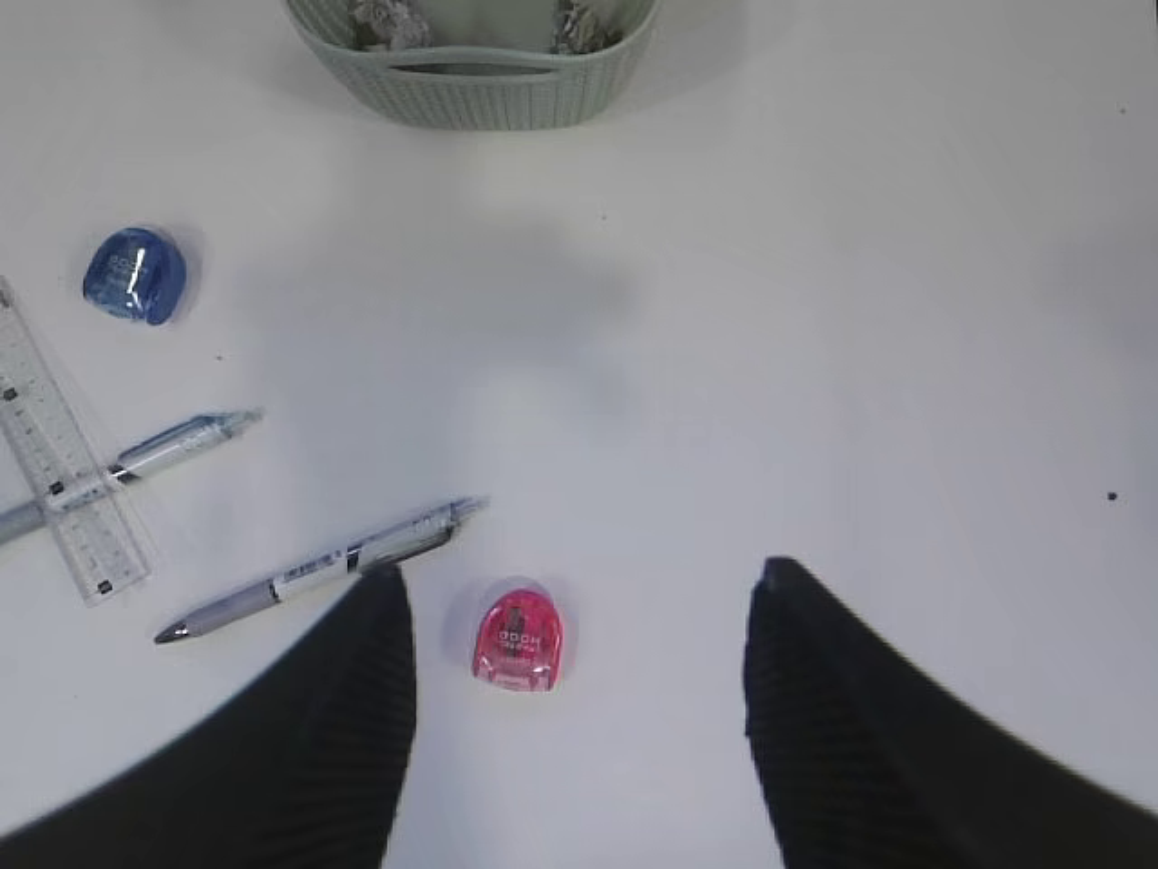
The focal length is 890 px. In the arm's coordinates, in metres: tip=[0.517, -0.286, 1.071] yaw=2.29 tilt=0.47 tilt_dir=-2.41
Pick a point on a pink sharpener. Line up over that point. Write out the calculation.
Pink sharpener: at (520, 636)
Going straight down, the gripper lands at: (565, 480)
Gap right in the picture ~ -0.020 m
Gap up in the picture ~ -0.065 m
Picture right, in the arm's axes = (cos(yaw), sin(yaw)) = (cos(2.29), sin(2.29)) = (-0.659, 0.752)
Picture up, in the arm's axes = (-sin(yaw), cos(yaw)) = (-0.752, -0.659)
Move = gap right * picture right + gap up * picture up = -0.020 * (-0.659, 0.752) + (-0.065) * (-0.752, -0.659) = (0.062, 0.028) m
Goal = tip + move = (0.517, -0.286) + (0.062, 0.028) = (0.579, -0.258) m
Length of the move = sqrt(0.062**2 + 0.028**2) = 0.068 m
Lined up before moving (within 0.02 m)? 0.068 >= 0.02, so no
